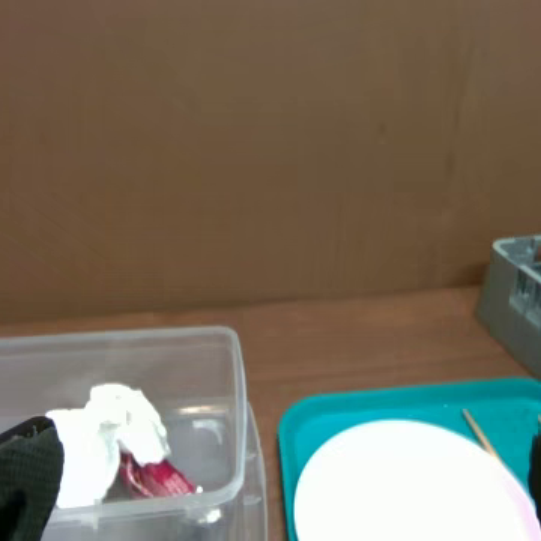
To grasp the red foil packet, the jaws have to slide left.
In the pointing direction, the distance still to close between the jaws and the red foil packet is 0.21m.
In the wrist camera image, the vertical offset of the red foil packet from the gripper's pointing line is 0.25m down.
